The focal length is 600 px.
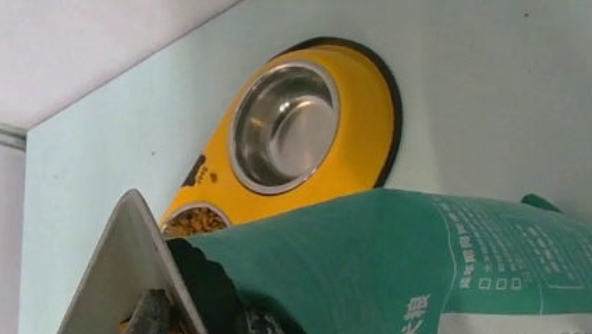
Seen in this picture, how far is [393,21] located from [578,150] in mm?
213

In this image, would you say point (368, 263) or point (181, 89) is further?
point (181, 89)

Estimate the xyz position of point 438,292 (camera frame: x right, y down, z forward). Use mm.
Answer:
(43, 39, 189)

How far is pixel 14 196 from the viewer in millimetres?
990

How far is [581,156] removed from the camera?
0.470 metres

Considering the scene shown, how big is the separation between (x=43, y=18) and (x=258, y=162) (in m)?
0.344

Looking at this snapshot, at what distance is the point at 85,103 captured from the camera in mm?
900

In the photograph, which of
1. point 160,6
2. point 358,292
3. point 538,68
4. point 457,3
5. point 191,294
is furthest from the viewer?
point 160,6

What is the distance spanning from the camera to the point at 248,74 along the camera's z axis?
70.0 cm

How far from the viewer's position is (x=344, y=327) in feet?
0.508

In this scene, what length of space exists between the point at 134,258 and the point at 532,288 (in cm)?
14.2

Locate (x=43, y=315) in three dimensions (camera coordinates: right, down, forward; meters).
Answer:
(-0.378, 0.221, 0.841)

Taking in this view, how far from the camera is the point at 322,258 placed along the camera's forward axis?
163 millimetres

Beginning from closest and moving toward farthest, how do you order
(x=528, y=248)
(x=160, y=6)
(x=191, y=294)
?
(x=191, y=294)
(x=528, y=248)
(x=160, y=6)

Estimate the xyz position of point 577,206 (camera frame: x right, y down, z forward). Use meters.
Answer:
(0.200, 0.030, 0.462)

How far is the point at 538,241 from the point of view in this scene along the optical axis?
23.7 centimetres

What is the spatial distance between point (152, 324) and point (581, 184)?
424mm

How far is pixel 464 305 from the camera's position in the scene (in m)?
0.193

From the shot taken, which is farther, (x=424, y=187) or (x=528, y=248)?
(x=424, y=187)

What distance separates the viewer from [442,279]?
19.2 centimetres

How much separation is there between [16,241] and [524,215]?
3.027ft

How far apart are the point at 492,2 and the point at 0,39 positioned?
590mm

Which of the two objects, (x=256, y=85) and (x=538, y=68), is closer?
(x=538, y=68)
